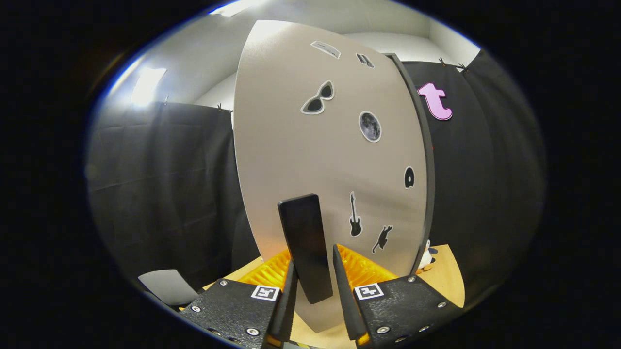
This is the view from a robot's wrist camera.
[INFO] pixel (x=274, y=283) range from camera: 7.7 cm
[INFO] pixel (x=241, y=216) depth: 117.9 cm
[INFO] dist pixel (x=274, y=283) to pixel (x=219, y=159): 128.8 cm
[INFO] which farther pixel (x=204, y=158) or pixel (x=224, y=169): pixel (x=224, y=169)
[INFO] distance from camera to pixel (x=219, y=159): 110.1 cm
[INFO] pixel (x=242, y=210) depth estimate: 118.9 cm
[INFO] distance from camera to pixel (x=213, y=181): 105.0 cm
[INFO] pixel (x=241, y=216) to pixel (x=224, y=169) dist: 46.4 cm
